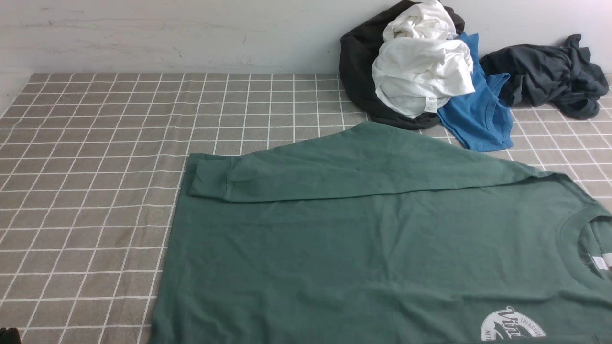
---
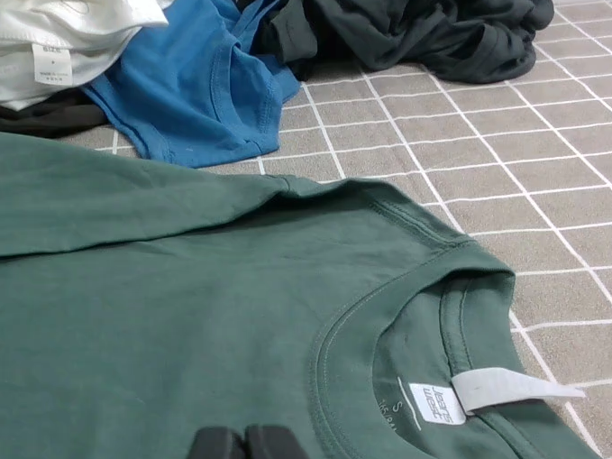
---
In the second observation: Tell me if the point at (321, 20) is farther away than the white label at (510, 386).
yes
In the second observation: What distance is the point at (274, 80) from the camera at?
59.0 centimeters
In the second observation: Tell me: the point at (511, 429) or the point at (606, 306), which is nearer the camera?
the point at (511, 429)
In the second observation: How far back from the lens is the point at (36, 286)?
42.5 centimeters
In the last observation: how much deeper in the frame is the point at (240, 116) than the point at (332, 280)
15.1 centimeters
